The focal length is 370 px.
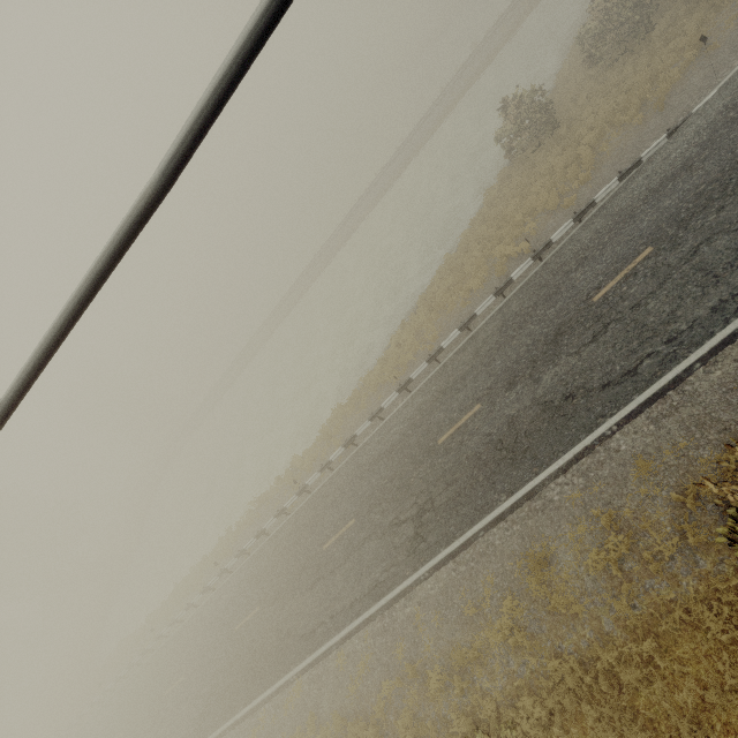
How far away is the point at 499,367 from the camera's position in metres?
14.1

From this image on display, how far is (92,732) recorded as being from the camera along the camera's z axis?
2606 centimetres

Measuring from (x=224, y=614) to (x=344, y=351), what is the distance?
17.8 metres

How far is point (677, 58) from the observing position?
1529cm

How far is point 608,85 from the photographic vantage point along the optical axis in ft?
59.3

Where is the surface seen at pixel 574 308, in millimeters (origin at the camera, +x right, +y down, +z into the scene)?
(7134, -2098, 12789)

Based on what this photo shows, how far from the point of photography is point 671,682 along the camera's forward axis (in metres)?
7.24

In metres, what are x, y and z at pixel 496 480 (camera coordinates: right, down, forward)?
(4.10, 3.58, 11.88)

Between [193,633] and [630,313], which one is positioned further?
[193,633]

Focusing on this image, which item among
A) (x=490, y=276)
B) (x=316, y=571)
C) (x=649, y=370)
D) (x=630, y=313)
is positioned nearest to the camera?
(x=649, y=370)

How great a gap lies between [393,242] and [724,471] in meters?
27.1

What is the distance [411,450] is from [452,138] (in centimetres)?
2994

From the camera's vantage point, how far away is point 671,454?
8.88m

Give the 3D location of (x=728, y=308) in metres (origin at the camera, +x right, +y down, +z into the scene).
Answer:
(9.10, -1.53, 9.34)

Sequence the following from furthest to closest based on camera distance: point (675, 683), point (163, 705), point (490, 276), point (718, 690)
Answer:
point (163, 705)
point (490, 276)
point (675, 683)
point (718, 690)

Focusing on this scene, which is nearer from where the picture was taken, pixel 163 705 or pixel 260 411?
pixel 163 705

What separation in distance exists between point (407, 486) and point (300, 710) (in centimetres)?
892

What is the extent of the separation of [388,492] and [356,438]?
188 inches

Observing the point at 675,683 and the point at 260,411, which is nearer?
the point at 675,683

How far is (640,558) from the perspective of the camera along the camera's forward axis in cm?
838
